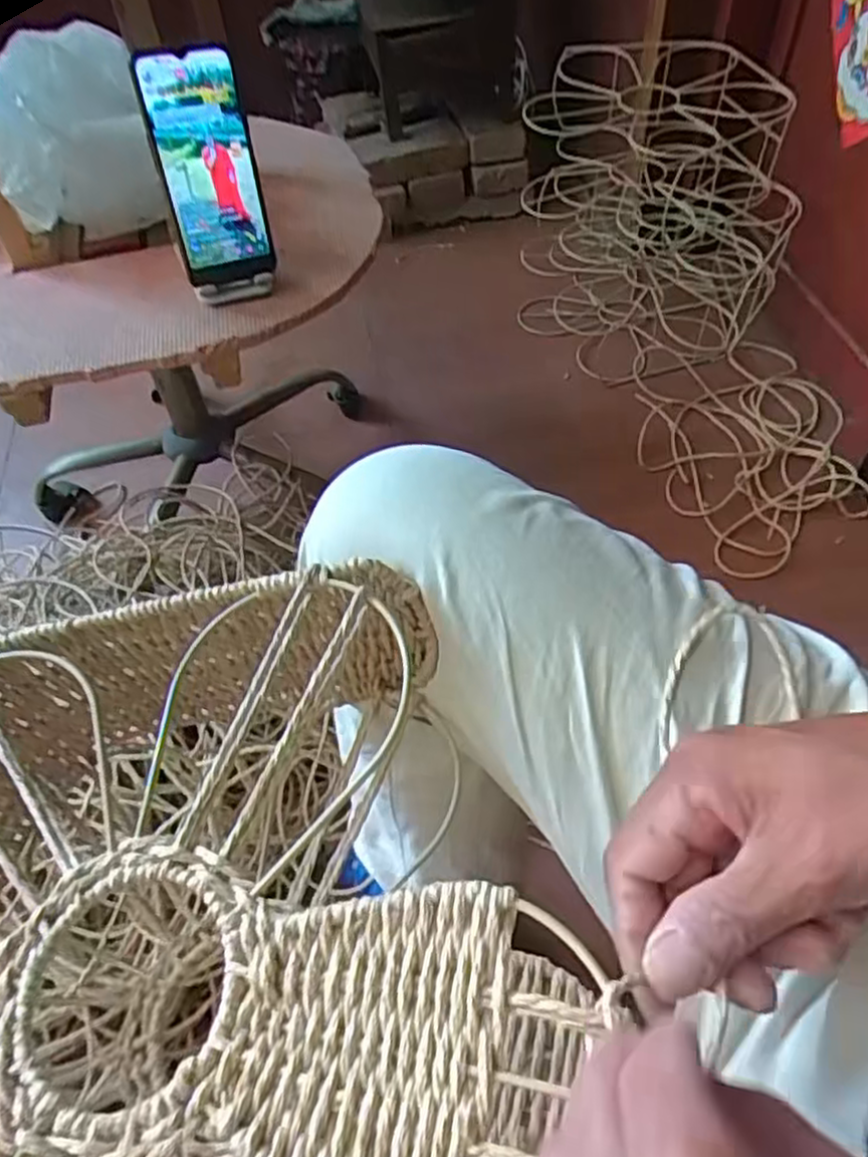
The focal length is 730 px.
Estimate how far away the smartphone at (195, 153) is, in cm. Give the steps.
Edges: (176, 49), (240, 289)
Actual size across the view ≈ 19.3 cm
Size in the image = √((240 − 176)² + (289 − 49)²) = 248 px
Depth = focal length × actual size ÷ size in the image = 730 × 19.3 ÷ 248 = 56.8 cm
